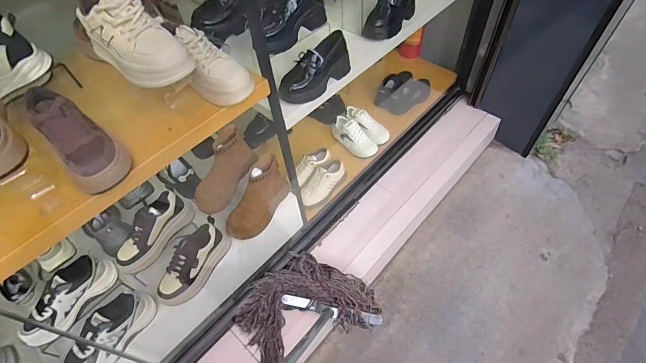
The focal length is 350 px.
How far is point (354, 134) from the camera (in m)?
1.384
